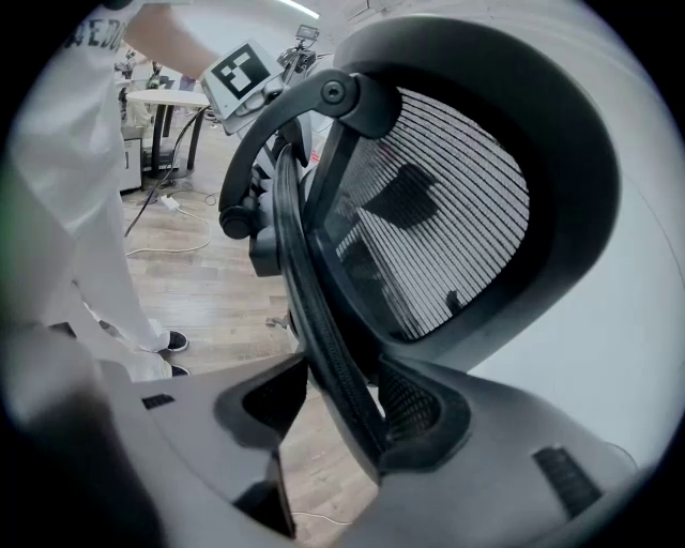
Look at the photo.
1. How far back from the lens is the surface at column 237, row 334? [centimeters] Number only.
74.4
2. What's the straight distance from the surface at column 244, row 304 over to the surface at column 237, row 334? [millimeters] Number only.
182
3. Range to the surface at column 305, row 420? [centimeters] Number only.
78.8
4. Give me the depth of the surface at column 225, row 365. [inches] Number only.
25.2
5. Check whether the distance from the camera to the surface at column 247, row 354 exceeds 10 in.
yes
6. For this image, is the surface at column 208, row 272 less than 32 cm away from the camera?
no
